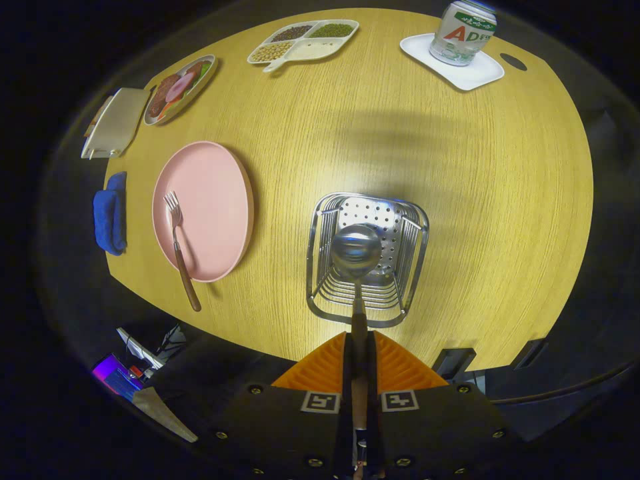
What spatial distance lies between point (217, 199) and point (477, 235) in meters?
0.334

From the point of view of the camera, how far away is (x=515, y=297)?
191 mm

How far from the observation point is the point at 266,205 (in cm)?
26.7

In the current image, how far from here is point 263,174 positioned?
0.261m

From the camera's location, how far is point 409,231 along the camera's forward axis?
21.6 cm

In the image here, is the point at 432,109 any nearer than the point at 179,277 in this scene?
Yes

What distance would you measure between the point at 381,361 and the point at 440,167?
214 mm

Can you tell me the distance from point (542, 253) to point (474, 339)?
0.553 ft

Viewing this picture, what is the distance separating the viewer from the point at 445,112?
0.178m

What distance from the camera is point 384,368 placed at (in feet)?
0.282

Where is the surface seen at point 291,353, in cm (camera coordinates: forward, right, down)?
(30.7, -5.5, 20.5)

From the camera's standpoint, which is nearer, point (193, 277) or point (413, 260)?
point (413, 260)

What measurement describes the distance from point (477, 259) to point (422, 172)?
0.131 meters

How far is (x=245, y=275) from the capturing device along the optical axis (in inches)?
11.69

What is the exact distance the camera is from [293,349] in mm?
303

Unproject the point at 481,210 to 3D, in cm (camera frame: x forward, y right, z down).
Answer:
(18.9, 17.3, -4.0)

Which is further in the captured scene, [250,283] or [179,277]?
[179,277]
